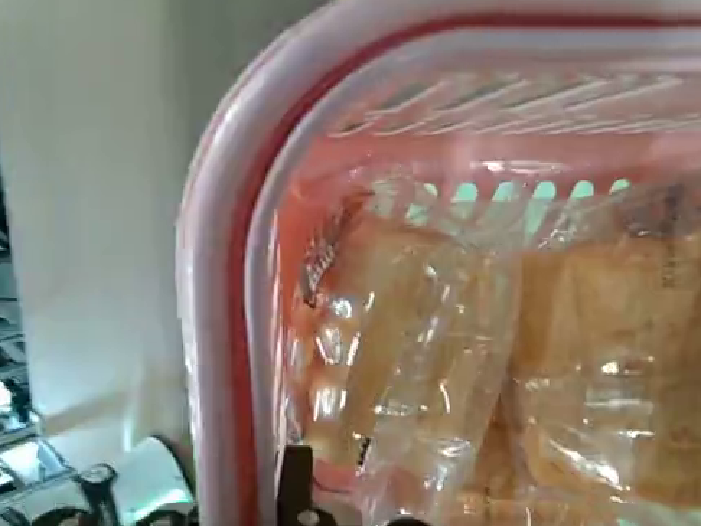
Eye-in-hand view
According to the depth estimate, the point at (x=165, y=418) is seven hundred ninety-three millimetres from the camera.
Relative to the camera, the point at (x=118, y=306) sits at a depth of eight hundred forty-six millimetres.
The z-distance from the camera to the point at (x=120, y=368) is eight hundred seventy millimetres.
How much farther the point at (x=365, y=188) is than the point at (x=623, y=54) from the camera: one hundred fifty-three millimetres.
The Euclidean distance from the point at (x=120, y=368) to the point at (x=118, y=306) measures one hundred five millimetres.
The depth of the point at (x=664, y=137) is two hundred twenty-three millimetres.
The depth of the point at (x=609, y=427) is two hundred fifty-three millimetres.
